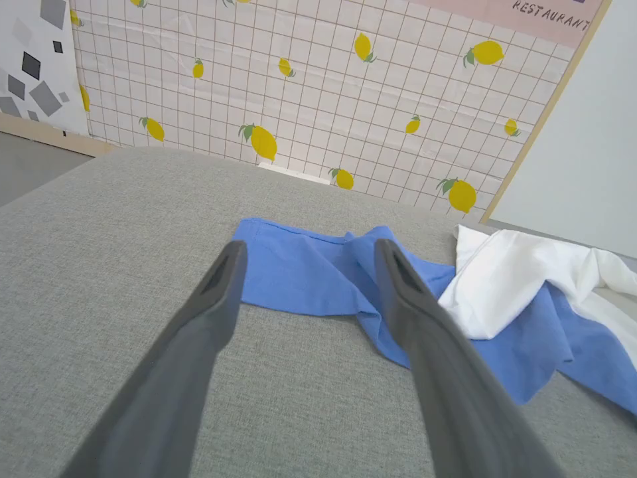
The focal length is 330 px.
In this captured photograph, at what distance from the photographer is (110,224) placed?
0.940ft

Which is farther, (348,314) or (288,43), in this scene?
(288,43)

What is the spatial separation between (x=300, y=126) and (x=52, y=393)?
2.774ft

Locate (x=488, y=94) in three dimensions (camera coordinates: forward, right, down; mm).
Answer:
(807, 414, -354)

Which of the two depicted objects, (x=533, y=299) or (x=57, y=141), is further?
(x=57, y=141)

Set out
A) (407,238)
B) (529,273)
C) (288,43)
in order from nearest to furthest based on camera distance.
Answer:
(529,273)
(407,238)
(288,43)

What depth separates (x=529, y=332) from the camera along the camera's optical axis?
0.262 m

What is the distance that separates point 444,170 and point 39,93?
49.51 inches

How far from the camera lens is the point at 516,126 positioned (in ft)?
2.752

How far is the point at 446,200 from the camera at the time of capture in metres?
0.975

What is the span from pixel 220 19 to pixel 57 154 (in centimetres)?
73.9

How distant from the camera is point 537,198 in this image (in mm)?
1134

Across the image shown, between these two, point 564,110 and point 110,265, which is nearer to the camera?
point 110,265

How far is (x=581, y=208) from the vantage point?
1.134 m

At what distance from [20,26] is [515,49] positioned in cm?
132.0

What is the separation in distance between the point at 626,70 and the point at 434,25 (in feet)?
1.984

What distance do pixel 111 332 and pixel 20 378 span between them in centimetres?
5.1

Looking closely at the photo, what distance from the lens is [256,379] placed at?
7.90 inches

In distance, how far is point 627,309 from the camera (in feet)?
1.102

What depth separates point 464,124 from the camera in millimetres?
852

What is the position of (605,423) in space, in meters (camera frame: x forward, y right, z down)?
(0.230, 0.197, 0.128)

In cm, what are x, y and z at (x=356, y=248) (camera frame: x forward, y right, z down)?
(30.5, 3.4, 0.8)

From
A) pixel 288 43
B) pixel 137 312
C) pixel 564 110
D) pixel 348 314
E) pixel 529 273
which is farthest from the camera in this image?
pixel 564 110
